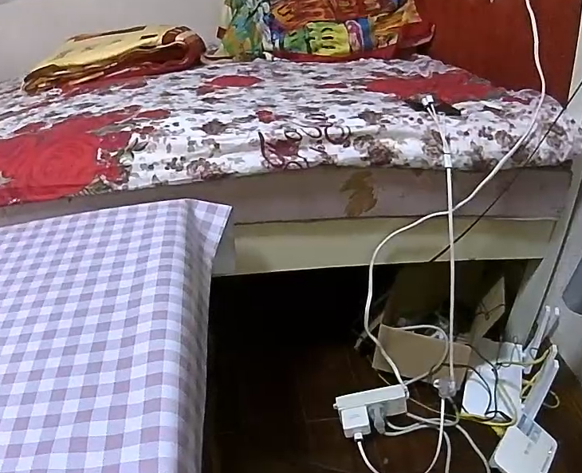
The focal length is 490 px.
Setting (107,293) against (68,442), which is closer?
(68,442)

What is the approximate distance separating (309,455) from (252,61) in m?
1.079

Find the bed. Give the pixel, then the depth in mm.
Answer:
(192, 141), 718 mm

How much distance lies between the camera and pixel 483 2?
1.071 meters

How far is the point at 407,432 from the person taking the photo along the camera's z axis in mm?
846

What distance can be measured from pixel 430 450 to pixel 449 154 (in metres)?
0.524

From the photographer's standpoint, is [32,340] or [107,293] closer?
[32,340]

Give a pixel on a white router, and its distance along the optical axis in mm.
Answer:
(527, 448), 760 mm

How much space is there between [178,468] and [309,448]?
0.570m

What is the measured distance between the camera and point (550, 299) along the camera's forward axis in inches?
38.28

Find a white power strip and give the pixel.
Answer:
(371, 412)

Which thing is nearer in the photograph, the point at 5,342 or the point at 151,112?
the point at 5,342

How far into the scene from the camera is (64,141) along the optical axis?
0.731 meters

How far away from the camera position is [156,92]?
1.020 metres

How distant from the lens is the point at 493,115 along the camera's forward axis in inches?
31.61

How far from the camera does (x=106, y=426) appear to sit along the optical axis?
13.03 inches

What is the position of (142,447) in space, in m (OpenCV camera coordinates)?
(-0.107, 0.147, 0.312)

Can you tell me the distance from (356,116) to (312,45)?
28.17 inches

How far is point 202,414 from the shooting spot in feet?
1.316

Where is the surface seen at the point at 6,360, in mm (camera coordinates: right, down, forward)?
(-274, 107, 402)
